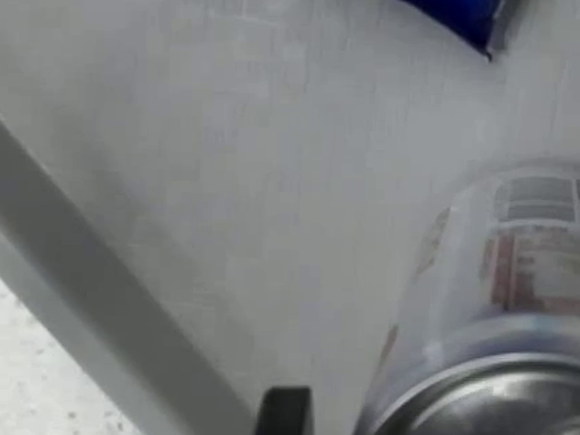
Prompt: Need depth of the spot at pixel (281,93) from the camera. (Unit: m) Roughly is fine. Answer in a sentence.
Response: The z-distance from the camera to the spot at pixel (281,93) is 0.23 meters.

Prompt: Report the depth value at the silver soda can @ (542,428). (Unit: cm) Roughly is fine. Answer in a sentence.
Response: The silver soda can @ (542,428) appears at a camera distance of 14 centimeters.

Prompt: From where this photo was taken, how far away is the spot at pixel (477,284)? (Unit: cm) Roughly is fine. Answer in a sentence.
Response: The distance from the camera to the spot at pixel (477,284) is 16 centimeters.

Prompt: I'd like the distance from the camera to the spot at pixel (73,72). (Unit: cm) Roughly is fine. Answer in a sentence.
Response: From the lens, the spot at pixel (73,72) is about 24 centimeters away.

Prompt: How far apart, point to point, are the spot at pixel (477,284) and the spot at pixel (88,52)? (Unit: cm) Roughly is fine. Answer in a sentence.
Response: distance from the spot at pixel (477,284) to the spot at pixel (88,52) is roughly 12 centimeters

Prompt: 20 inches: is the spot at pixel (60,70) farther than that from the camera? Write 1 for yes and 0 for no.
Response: 0

